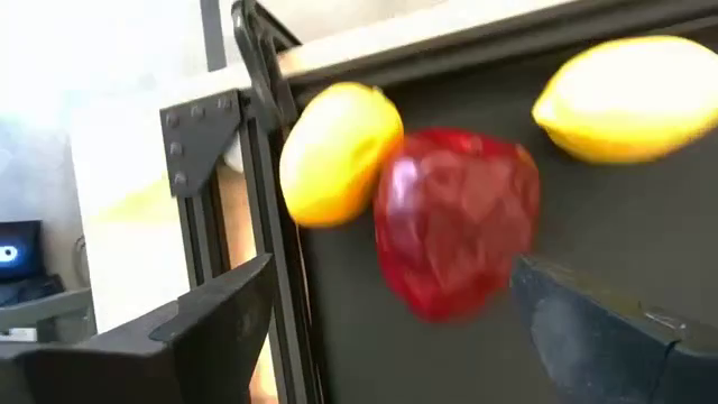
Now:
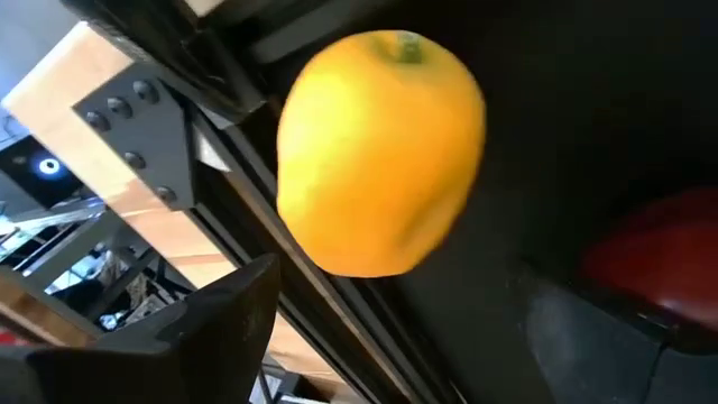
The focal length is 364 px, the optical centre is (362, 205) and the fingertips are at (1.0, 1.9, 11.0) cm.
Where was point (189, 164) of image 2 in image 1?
[215, 158]
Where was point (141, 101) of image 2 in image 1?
[218, 111]
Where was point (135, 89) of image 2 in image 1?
[218, 104]
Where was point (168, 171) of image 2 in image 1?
[196, 160]
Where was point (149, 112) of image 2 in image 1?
[217, 120]
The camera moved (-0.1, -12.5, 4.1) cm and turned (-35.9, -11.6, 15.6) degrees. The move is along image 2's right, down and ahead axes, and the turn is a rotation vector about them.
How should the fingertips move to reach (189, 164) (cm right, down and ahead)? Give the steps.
In image 1: (215, 158)
Lens distortion: small
Corrected for the turn = (215, 158) rotated by (35.9, 11.6, -15.6) degrees = (223, -69)
Shift in y = -69 − 164 = -233 px
Pixels from centre = -69 − 205 = -274 px
Depth = (focal length × move down − pixels from centre × move ahead) / shift = (364 × (-12.5) − (-274) × 4.1) / (-233) = (-4550 − (-1123.4)) / (-233) = -3426.6 / (-233) = 14.7 cm
Right of the camera = (x − centre x) × depth / focal length = (189 − 362) × 14.7 / 364 = -7.0 cm
Down from the camera = (y − centre y) × depth / focal length = (164 − 205) × 14.7 / 364 = -1.7 cm
From the fingertips = (right, down, depth) − fingertips = (-7.0, -1.7, 14.7) − (1.0, 1.9, 11.0) = (-8.0, -3.6, 3.7) cm
Between the fingers? no
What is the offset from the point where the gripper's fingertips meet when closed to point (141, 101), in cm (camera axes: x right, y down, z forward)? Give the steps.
In image 1: (218, 111)
Lens distortion: small
Corrected for the turn = (218, 111) rotated by (35.9, 11.6, -15.6) degrees = (194, -145)
Shift in y = -145 − 101 = -246 px
Pixels from centre = -145 − 205 = -350 px
Depth = (focal length × move down − pixels from centre × move ahead) / shift = (364 × (-12.5) − (-350) × 4.1) / (-246) = (-4550 − (-1435)) / (-246) = -3115 / (-246) = 12.7 cm
Right of the camera = (x − centre x) × depth / focal length = (141 − 362) × 12.7 / 364 = -7.7 cm
Down from the camera = (y − centre y) × depth / focal length = (101 − 205) × 12.7 / 364 = -3.6 cm
From the fingertips = (right, down, depth) − fingertips = (-7.7, -3.6, 12.7) − (1.0, 1.9, 11.0) = (-8.7, -5.5, 1.7) cm
Between the fingers? no
